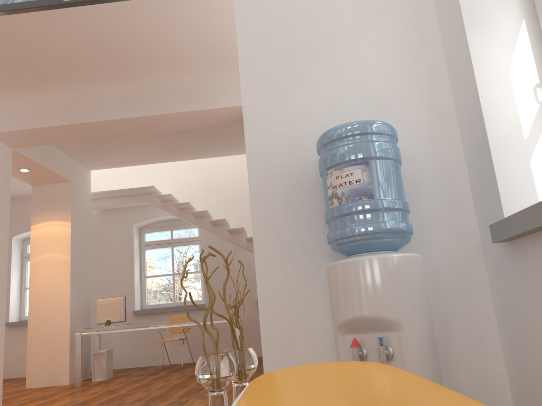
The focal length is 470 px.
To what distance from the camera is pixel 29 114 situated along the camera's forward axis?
535 cm

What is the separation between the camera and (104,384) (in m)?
6.33

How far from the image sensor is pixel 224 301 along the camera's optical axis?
2.55 meters

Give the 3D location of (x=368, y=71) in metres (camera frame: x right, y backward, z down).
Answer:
(0.53, -2.55, -0.72)

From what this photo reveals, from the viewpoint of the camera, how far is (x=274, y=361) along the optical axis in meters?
2.24

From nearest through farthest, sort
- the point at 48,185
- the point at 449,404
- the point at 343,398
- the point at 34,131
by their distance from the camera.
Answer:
the point at 449,404 < the point at 343,398 < the point at 34,131 < the point at 48,185

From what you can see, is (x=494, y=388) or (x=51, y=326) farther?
(x=51, y=326)

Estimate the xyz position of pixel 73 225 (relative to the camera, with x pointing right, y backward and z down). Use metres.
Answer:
(-3.04, -7.24, 0.35)

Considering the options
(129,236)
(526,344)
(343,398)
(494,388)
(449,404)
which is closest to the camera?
(449,404)

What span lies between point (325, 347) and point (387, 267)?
0.62 meters

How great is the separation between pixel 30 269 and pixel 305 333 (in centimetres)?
609

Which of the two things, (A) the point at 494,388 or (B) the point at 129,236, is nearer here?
(A) the point at 494,388

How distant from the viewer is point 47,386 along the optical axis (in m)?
6.63

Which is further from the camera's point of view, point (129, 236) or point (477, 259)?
point (129, 236)

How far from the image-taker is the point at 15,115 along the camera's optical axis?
5.36 meters

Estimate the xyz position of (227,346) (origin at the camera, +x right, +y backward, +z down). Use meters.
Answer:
(-0.78, -8.45, 2.59)

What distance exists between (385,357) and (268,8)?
1971 millimetres

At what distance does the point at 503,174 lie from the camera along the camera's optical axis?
207 cm

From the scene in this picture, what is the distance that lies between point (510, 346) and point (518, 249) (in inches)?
19.1

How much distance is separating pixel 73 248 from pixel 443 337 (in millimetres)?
6255

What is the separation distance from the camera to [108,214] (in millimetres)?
9158

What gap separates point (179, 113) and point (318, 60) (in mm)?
2998

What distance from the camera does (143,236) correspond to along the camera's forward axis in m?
9.36
